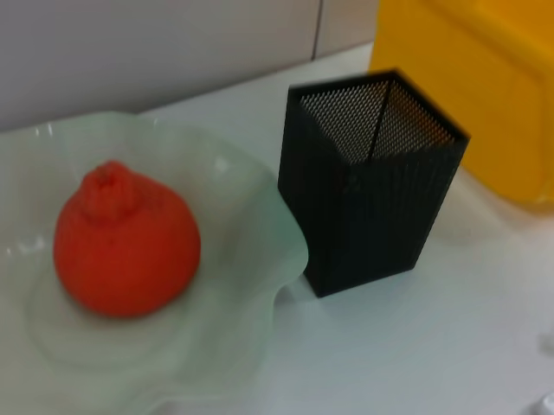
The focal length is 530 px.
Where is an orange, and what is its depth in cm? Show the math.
Position in the image: (126, 242)
Endpoints: (60, 214), (191, 279)
Size in the image = √((191 - 60)² + (279 - 214)²) = 146 px
Real size ≈ 7.8 cm
Distance = focal length · real size / size in the image = 530 · 7.8 / 146 = 28.3 cm
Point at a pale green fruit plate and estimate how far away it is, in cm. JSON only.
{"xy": [259, 284], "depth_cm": 28.4}
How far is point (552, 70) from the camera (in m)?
0.311
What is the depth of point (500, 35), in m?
0.339
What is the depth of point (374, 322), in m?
0.317
